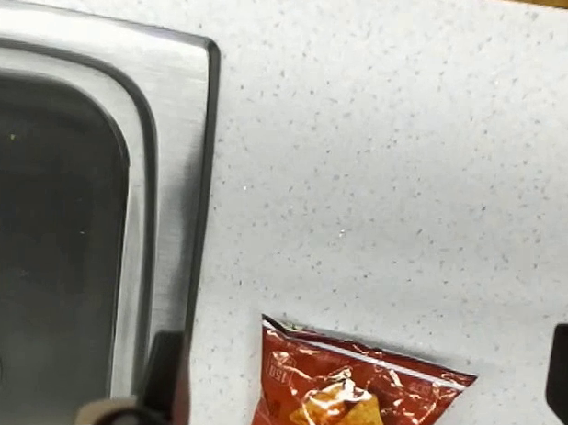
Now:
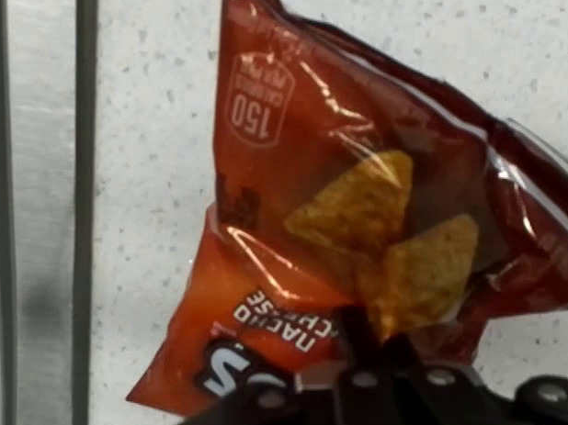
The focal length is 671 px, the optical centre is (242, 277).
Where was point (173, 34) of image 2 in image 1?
[224, 366]
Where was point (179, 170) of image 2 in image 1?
[224, 422]
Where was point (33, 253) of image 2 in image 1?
out of view
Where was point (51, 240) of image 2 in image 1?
out of view
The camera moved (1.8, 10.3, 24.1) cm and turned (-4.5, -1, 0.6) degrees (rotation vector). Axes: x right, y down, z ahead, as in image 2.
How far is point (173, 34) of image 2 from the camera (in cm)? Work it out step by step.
Same point in image 1: (224, 366)
Lens distortion: small
Without the rotation = (224, 366) rotated by (4.5, 1, -0.6) degrees = (236, 313)
Parallax in y = 313 − 34 = 279 px
Pixels from centre = 313 − 277 = 36 px
Depth = (focal length × move down − pixels from centre × move ahead) / parallax = (671 × 10.3 − 36 × 24.1) / 279 = (6911.3 − 867.6) / 279 = 6043.7 / 279 = 21.7 cm
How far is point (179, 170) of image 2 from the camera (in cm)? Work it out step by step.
Same point in image 1: (224, 422)
Lens distortion: small
Without the rotation = (224, 422) rotated by (4.5, 1, -0.6) degrees = (237, 368)
Parallax in y = 368 − 170 = 198 px
Pixels from centre = 368 − 277 = 91 px
Depth = (focal length × move down − pixels from centre × move ahead) / parallax = (671 × 10.3 − 91 × 24.1) / 198 = (6911.3 − 2193.1) / 198 = 4718.2 / 198 = 23.8 cm
